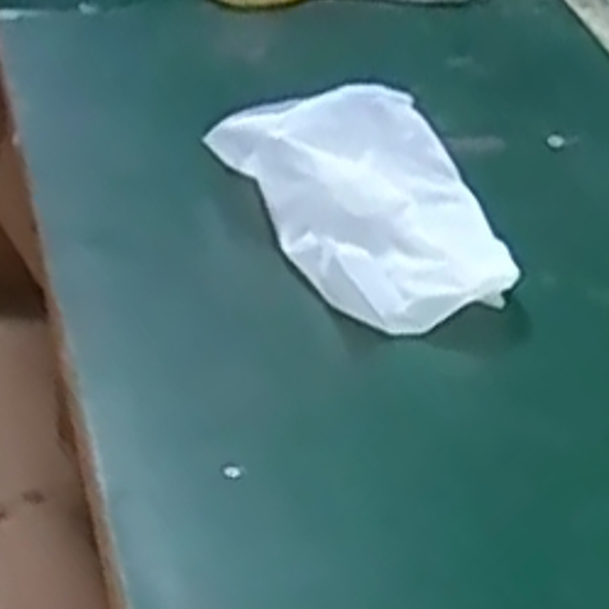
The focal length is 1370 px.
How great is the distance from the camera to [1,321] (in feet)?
5.631

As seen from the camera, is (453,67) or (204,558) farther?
(453,67)

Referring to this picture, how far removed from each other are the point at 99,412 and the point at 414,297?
0.533ft

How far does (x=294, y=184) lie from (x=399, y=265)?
0.070 meters

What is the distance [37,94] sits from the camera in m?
0.797

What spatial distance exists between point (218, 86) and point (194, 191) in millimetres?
97

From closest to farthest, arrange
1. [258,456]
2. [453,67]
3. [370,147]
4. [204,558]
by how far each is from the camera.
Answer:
[204,558], [258,456], [370,147], [453,67]

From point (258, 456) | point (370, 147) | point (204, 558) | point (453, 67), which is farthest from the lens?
point (453, 67)

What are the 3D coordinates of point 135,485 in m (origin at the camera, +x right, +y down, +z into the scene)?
(-0.070, 0.075, 0.566)

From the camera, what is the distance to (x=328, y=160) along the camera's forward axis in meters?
0.695

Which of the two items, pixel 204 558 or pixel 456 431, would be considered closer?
pixel 204 558

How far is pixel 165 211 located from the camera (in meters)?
0.715

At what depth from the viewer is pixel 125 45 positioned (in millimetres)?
827

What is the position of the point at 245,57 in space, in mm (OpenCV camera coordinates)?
(-34, -145, 833)

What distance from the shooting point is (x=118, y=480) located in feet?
1.875

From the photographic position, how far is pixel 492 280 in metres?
0.669

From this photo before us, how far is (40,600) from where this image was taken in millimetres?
1429

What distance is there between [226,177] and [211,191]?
13mm

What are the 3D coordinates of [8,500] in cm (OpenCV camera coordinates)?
(-33.4, 22.1, 155.5)

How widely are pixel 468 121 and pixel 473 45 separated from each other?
110 mm

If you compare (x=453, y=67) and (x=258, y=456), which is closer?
(x=258, y=456)

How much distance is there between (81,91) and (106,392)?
25.3 centimetres

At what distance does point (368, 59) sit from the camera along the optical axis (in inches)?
33.44
